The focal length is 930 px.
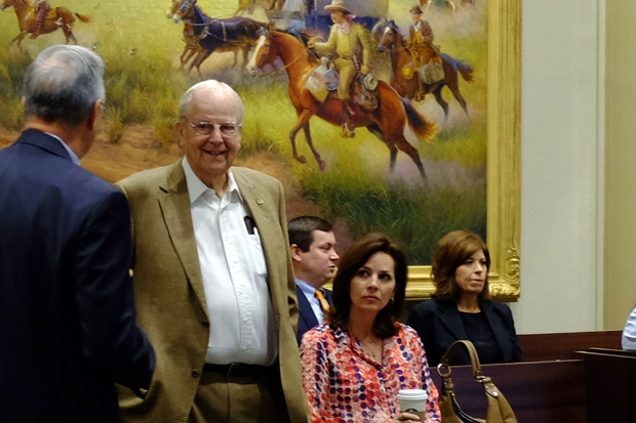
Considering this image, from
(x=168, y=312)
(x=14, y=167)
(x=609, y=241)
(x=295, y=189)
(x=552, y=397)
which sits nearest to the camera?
(x=14, y=167)

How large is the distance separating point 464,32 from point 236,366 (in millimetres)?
5002

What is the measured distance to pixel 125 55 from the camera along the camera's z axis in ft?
21.4

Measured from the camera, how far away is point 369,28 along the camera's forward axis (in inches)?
290

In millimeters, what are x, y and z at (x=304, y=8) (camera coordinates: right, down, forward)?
(-106, -1549, 7066)

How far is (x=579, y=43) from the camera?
835cm

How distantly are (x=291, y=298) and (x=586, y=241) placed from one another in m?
5.29

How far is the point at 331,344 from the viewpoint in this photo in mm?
4352

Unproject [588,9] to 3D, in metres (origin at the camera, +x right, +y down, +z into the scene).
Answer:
(2.45, -1.83, 8.40)

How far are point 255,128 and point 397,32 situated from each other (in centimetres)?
148

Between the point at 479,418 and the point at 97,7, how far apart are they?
3768 mm

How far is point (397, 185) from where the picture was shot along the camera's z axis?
7.45 m

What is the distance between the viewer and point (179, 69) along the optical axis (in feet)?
21.9

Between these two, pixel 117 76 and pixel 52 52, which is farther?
pixel 117 76

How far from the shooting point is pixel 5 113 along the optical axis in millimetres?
6164

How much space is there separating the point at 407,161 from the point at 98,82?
4955 mm

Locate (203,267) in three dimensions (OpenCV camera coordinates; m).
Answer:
(-0.43, 0.21, 3.51)

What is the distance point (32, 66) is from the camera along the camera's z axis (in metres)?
2.70

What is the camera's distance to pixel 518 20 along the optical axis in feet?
26.0

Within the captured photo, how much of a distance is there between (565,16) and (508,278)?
2422 millimetres

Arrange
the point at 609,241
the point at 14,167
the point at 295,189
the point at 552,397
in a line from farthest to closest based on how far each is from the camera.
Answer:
the point at 609,241
the point at 295,189
the point at 552,397
the point at 14,167

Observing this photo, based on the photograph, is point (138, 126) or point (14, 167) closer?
point (14, 167)

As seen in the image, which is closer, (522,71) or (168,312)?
(168,312)
